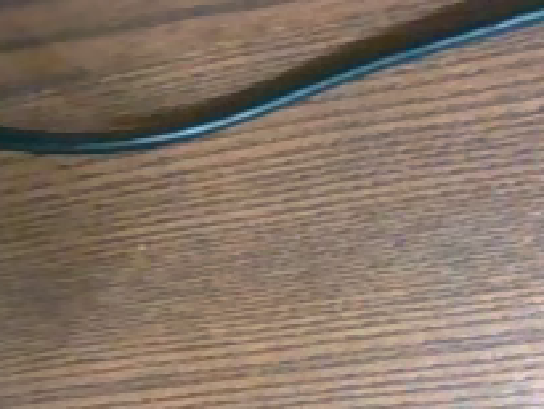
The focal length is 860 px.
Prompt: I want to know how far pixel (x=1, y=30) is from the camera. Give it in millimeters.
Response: 185 mm

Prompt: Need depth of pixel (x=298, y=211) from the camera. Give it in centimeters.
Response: 18.4 cm

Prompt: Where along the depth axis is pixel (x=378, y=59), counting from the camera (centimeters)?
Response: 18.4 cm

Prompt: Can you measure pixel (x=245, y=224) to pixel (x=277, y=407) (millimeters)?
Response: 39 mm

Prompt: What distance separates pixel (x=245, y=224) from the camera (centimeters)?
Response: 18.4 cm

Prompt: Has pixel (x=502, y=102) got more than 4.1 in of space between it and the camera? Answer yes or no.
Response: Yes

